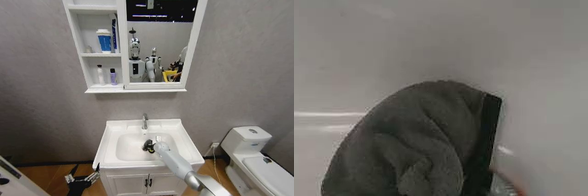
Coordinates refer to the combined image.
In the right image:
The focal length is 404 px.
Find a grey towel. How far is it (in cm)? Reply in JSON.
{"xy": [415, 143], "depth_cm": 20.0}
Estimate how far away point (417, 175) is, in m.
0.18
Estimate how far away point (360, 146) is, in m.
0.20
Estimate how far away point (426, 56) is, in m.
0.22
